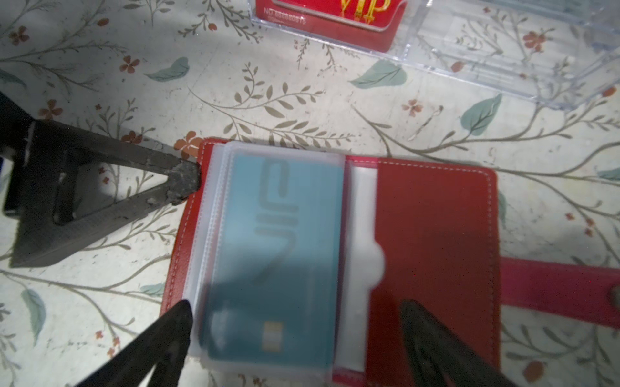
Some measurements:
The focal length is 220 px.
Which side of the pink-red strap @ <553, 288> do I nudge, left or right, so it ends up farther from the middle of the image? Left
Would shifting the gripper to the right, as the camera sees it, shrink its sideways misalignment with the pink-red strap @ <553, 288>? Yes
